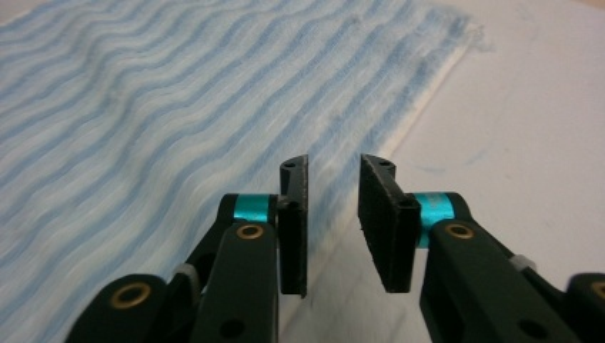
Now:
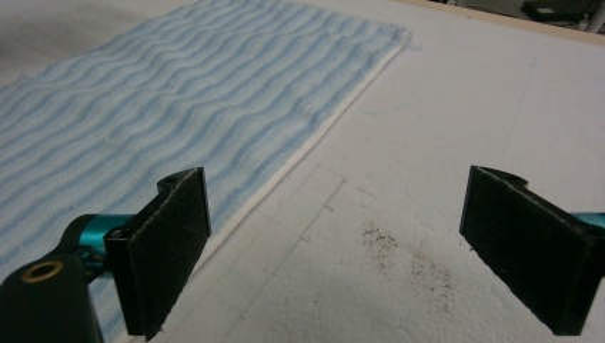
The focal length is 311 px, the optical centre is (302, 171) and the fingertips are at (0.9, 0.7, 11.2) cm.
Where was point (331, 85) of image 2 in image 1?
[363, 115]
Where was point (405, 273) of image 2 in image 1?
out of view
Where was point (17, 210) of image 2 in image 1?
out of view
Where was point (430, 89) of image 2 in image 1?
[516, 126]
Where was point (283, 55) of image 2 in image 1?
[288, 53]
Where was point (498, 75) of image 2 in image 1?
out of view
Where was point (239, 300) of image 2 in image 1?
out of view
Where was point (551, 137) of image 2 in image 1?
out of view
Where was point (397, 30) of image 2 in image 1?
[458, 19]
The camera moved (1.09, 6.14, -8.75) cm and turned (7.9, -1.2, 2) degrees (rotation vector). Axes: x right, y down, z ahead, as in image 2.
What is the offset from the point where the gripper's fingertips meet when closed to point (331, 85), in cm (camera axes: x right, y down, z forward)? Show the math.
Same point in image 1: (363, 115)
Lens distortion: small
With the camera's turn undone = (363, 115) rotated by (-7.9, 1.2, -2) degrees = (368, 156)
Disparity in y = 156 - 85 = 71 px
Pixels from centre = 156 - 171 = -15 px
Depth = (focal length × move down - pixels from centre × move ahead) / disparity = (311 × 6.14 - (-15) × (-8.75)) / 71 = (1909.54 - 131.25) / 71 = 1778.29 / 71 = 25.0 cm
Right of the camera = (x - centre x) × depth / focal length = (331 - 302) × 25.0 / 311 = 2.3 cm
Down from the camera = (y - centre y) × depth / focal length = (85 - 171) × 25.0 / 311 = -6.9 cm
Offset = (right, down, depth) - fingertips = (2.3, -6.9, 25.0) - (0.9, 0.7, 11.2) = (1.4, -7.6, 13.8) cm
Between the fingers? no
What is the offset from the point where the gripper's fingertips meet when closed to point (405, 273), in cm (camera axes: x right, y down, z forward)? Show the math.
Same point in image 1: out of view, so can't triangulate
Depth ≈ 14.8 cm
Right of the camera = (x - centre x) × depth / focal length = (405 - 302) × 14.8 / 311 = 4.9 cm
Down from the camera = (y - centre y) × depth / focal length = (273 - 171) × 14.8 / 311 = 4.9 cm
Offset = (right, down, depth) - fingertips = (4.9, 4.9, 14.8) - (0.9, 0.7, 11.2) = (4.0, 4.2, 3.6) cm
Between the fingers? no
